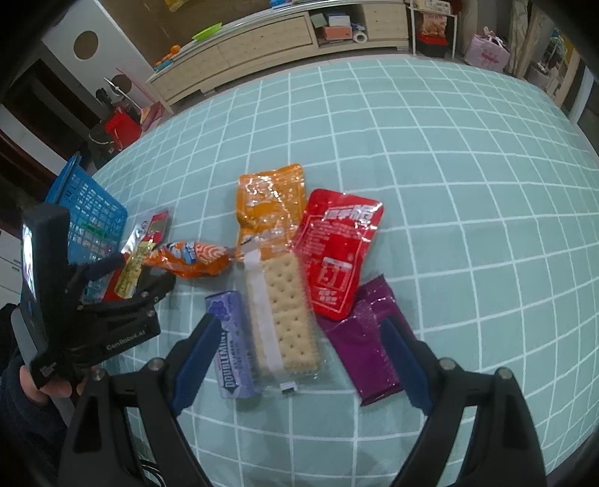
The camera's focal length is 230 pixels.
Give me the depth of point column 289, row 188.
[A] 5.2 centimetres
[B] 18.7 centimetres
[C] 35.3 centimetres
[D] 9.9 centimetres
B
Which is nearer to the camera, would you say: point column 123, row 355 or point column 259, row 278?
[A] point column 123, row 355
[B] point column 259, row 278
B
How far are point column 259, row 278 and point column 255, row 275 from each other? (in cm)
0.4 centimetres
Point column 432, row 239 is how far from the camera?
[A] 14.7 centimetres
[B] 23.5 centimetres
A
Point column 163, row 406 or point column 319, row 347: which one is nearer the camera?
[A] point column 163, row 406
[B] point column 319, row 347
A
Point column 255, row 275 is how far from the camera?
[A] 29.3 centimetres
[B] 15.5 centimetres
B
